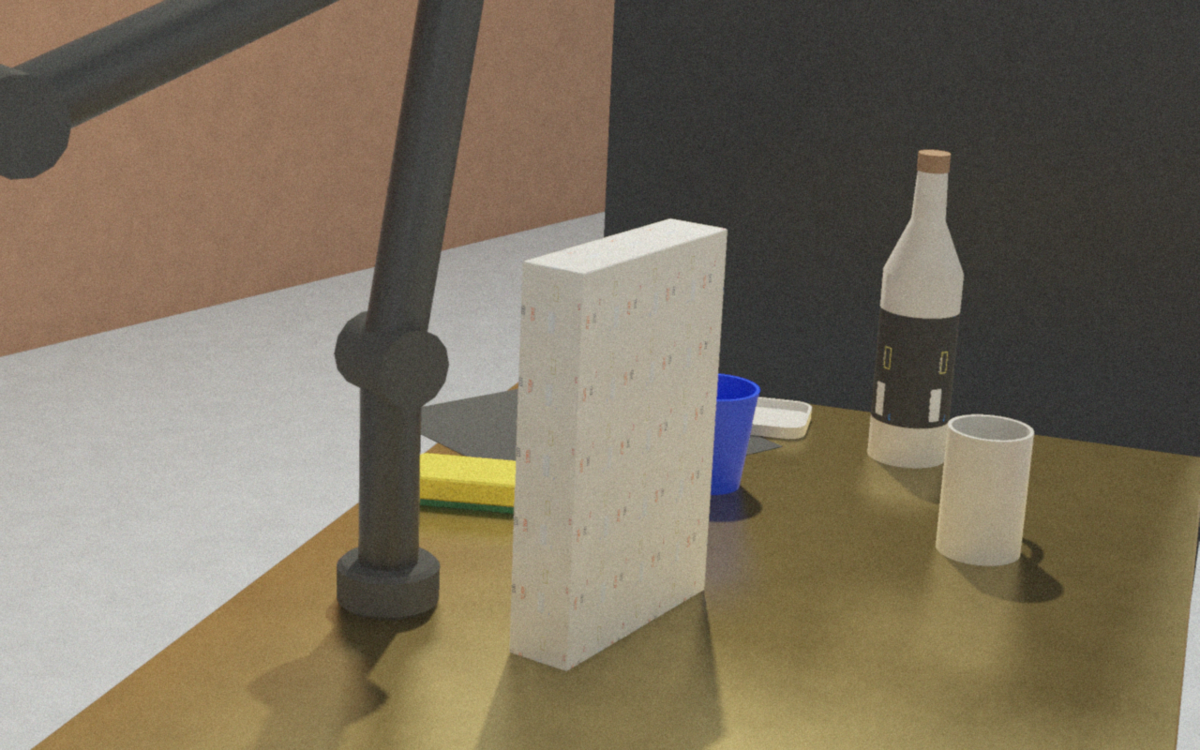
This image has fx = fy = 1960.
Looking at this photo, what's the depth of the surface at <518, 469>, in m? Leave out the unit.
1.41
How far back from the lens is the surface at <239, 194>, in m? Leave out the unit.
4.99
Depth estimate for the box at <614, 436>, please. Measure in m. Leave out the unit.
1.42
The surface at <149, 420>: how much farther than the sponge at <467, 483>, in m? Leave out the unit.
2.37
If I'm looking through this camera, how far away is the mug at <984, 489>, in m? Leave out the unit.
1.64
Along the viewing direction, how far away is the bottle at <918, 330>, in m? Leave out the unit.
1.86
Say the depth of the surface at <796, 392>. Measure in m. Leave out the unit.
2.36
